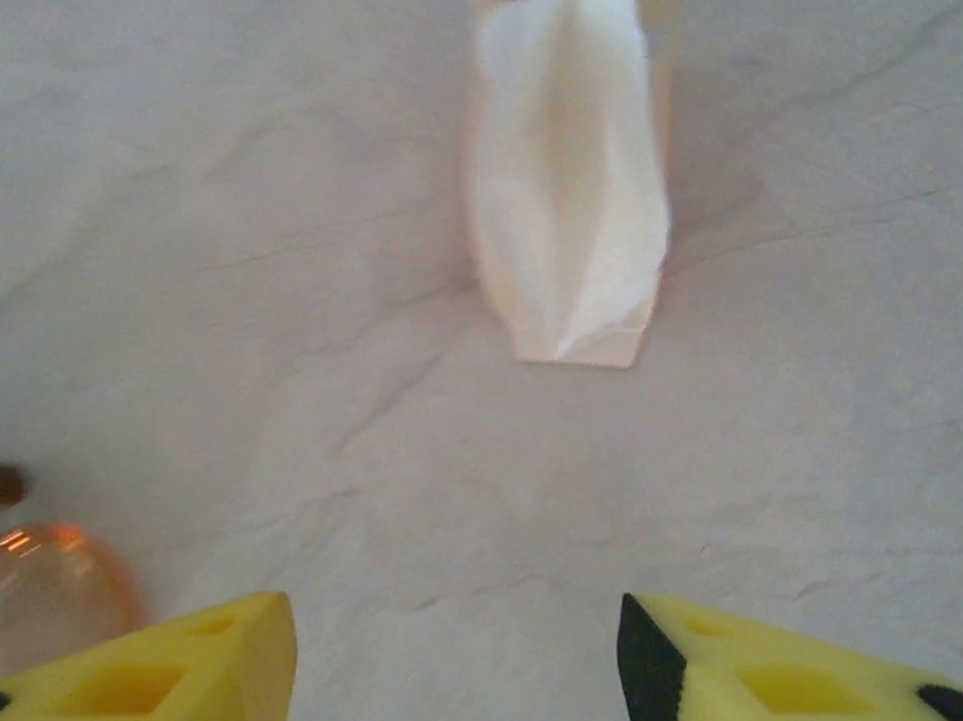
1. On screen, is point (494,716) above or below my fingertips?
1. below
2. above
1. below
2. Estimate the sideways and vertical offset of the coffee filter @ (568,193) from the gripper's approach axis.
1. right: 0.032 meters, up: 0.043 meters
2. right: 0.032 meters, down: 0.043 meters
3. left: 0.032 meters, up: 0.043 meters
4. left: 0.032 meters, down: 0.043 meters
1. right: 0.032 meters, up: 0.043 meters
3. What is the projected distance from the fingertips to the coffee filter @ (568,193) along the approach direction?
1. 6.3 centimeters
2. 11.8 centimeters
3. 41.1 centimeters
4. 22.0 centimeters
2. 11.8 centimeters
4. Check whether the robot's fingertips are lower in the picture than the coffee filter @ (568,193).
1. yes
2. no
1. yes
